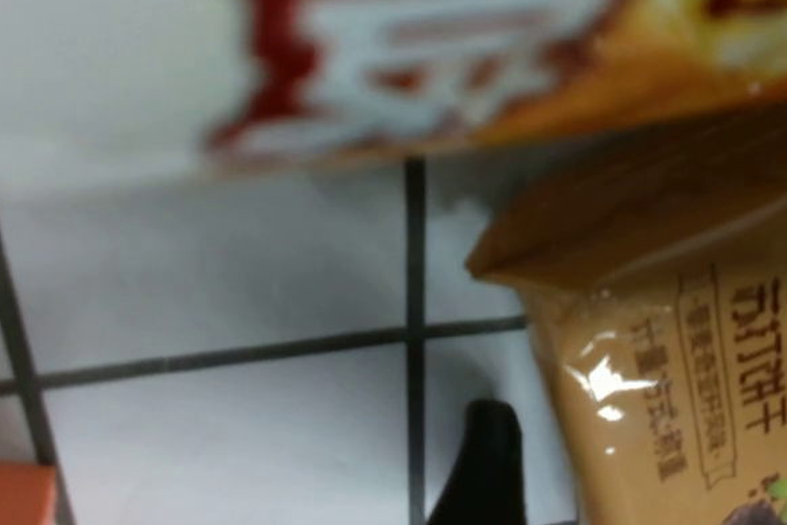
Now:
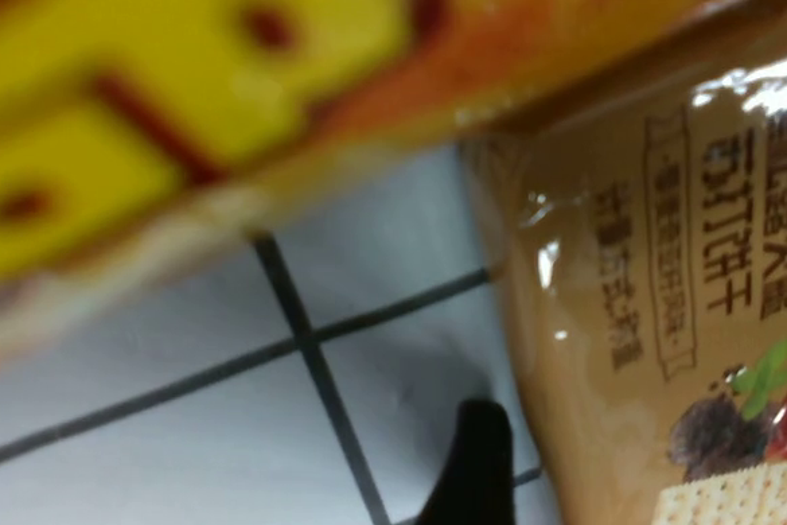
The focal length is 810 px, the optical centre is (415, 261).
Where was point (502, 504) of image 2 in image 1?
on the gripper
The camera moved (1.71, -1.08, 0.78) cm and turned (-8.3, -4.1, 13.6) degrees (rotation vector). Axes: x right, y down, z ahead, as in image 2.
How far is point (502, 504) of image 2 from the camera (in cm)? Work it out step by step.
In image 1: it moves with the camera, so can't triangulate
Depth ≈ 8.5 cm
